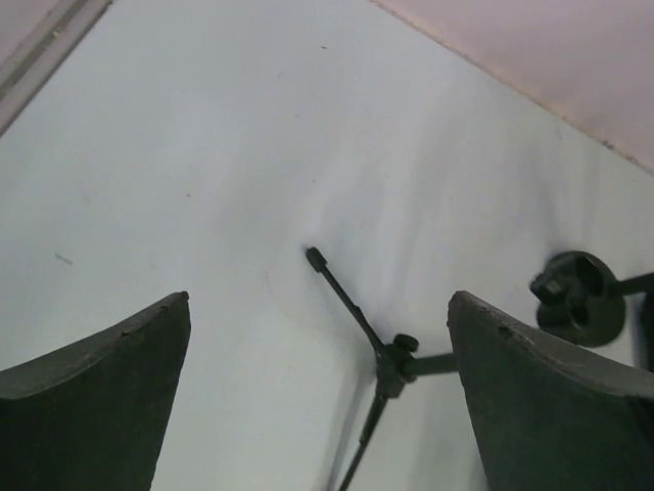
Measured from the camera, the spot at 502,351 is 4.1 inches away.
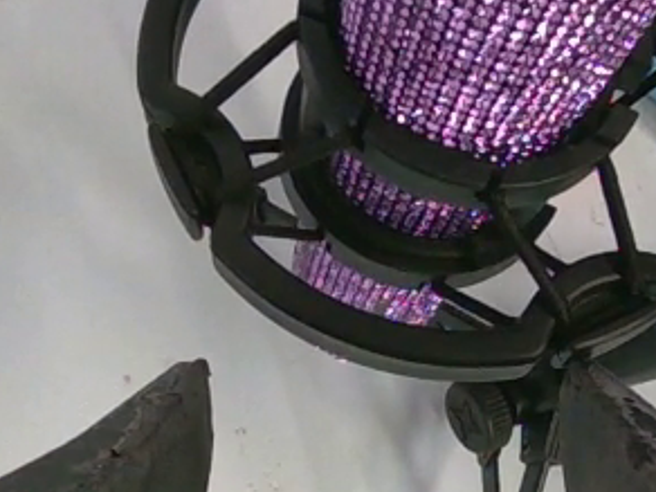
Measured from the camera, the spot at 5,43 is 12.5 inches away.
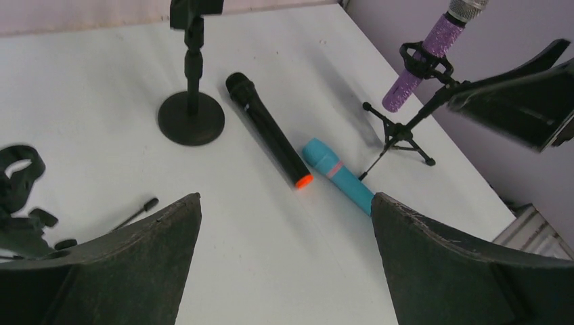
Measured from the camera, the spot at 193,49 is 14.4 inches away.
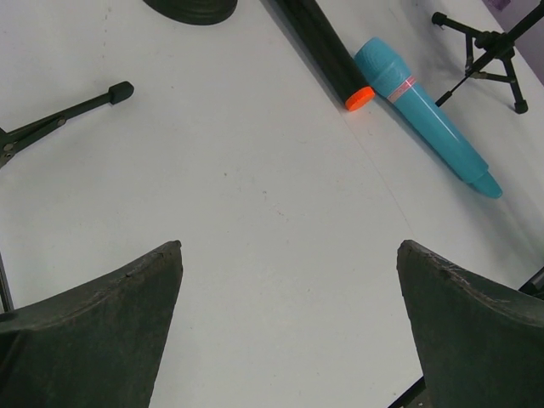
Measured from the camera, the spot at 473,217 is 16.1 inches away.
